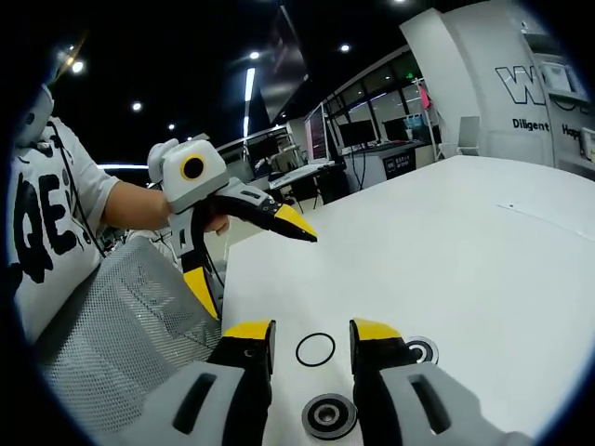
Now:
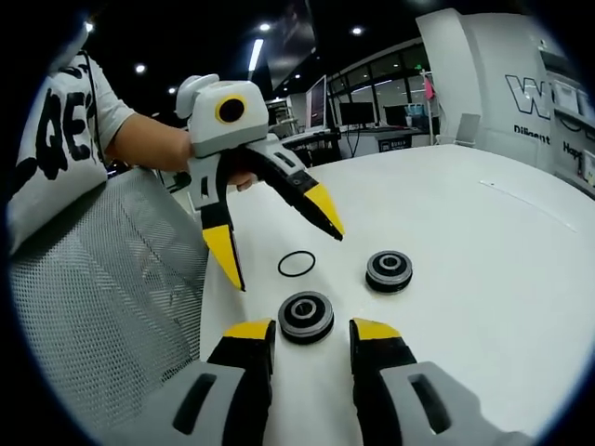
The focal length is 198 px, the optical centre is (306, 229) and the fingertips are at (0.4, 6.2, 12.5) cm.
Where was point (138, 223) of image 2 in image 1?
[146, 299]
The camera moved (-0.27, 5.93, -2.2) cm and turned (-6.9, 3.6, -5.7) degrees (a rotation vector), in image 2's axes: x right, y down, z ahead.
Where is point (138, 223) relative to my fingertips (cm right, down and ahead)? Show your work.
Same point in image 1: (146, 299)
Lens distortion: too large to triangulate
Depth by eye ~ 18.6 cm
Right of the camera ~ -21.8 cm
Down from the camera ~ -0.7 cm
Offset = (right, down, depth) - fingertips = (-21.8, -0.7, 18.6) - (0.4, 6.2, 12.5) = (-22.2, -6.9, 6.1) cm
Between the fingers? no
